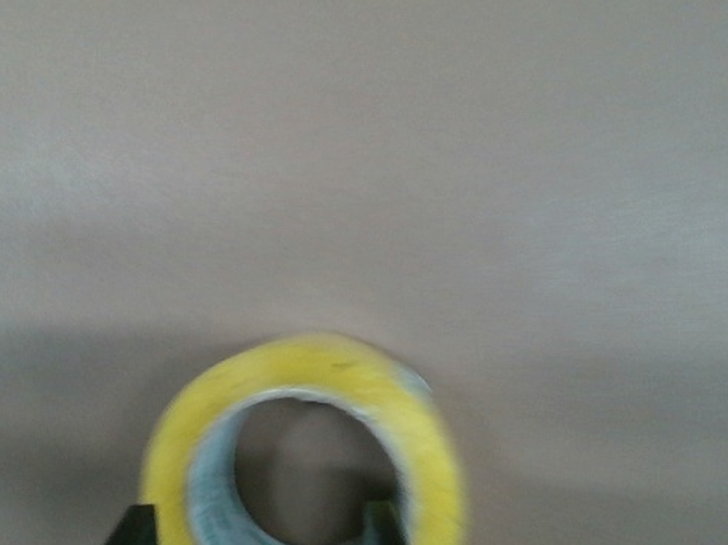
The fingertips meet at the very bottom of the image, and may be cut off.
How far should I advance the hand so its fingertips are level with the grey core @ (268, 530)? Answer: 64 mm.
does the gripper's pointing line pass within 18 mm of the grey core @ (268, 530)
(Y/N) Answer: N
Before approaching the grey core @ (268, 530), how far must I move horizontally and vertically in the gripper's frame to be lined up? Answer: Left by 2 mm; down by 34 mm.
